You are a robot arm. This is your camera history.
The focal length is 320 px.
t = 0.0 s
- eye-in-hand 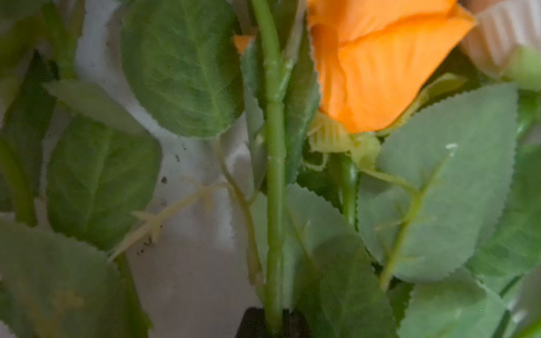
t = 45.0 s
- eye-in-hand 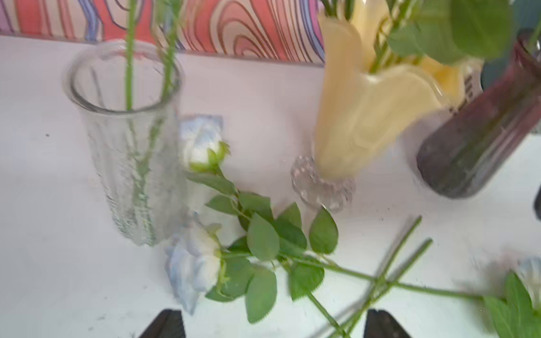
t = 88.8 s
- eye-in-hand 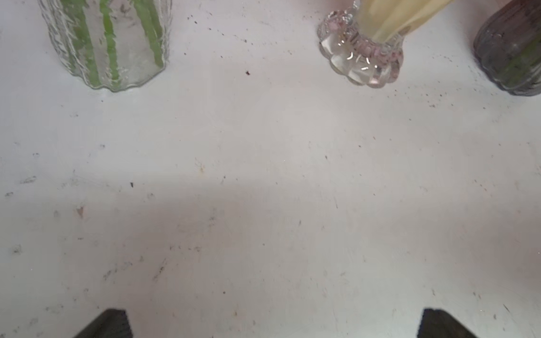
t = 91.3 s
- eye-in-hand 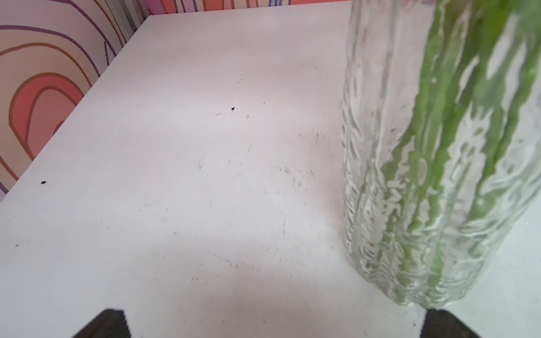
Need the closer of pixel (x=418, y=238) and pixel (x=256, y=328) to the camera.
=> pixel (x=418, y=238)
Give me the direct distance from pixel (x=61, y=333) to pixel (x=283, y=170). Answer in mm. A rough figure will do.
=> 161
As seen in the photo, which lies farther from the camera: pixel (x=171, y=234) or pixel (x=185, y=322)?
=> pixel (x=171, y=234)
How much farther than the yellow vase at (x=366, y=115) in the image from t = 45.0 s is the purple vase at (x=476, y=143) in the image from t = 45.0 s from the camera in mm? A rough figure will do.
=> 141
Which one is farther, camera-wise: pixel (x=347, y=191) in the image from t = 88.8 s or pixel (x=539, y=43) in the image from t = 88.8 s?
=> pixel (x=539, y=43) in the image from t = 88.8 s
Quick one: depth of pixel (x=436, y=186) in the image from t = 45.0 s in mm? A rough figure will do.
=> 480
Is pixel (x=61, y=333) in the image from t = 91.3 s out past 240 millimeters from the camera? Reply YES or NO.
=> NO.
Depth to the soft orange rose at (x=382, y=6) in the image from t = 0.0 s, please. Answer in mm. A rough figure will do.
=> 71
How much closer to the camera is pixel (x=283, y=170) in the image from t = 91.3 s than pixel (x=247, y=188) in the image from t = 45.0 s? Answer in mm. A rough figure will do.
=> 190
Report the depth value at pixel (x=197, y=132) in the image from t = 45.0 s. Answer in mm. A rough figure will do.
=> 371
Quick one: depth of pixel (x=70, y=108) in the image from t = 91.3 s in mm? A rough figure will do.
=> 369
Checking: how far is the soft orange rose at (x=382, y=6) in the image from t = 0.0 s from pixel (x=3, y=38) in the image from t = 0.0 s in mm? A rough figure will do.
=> 101
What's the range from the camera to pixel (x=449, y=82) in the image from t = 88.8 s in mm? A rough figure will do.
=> 346
